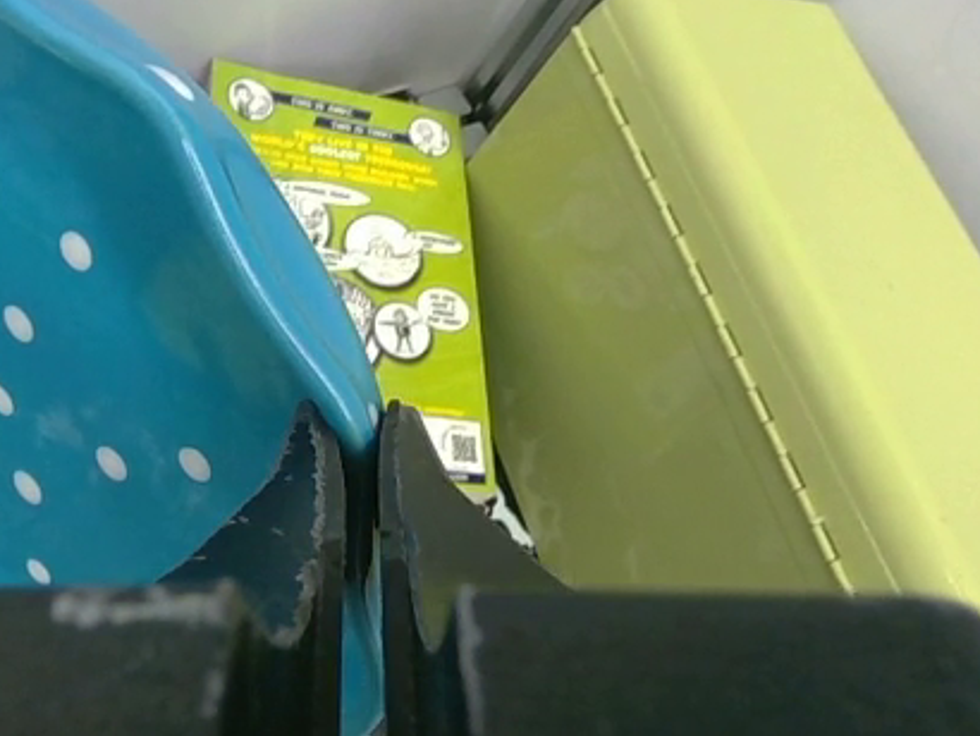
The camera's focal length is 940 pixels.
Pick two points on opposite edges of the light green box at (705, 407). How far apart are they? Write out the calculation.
True size ≈ 23.4 cm
Edge pixels: (526, 517), (975, 243)
Size in pixels = √((975 − 526)² + (517 − 243)²) = 526 px
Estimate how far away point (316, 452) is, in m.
0.12
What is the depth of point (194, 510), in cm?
17.1
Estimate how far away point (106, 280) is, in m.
0.16
